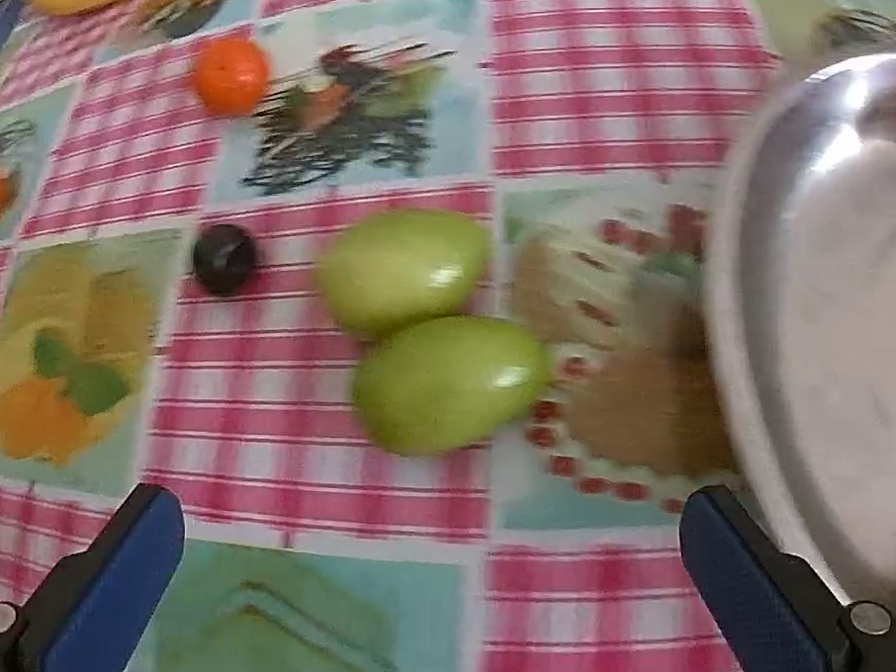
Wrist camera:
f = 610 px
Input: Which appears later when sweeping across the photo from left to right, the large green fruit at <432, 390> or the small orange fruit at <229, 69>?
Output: the large green fruit
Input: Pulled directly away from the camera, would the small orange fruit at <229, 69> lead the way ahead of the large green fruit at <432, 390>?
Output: yes
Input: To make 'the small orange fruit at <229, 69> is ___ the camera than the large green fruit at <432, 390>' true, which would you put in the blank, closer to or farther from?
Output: farther from
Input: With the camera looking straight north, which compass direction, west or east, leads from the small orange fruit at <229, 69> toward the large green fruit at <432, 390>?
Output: east
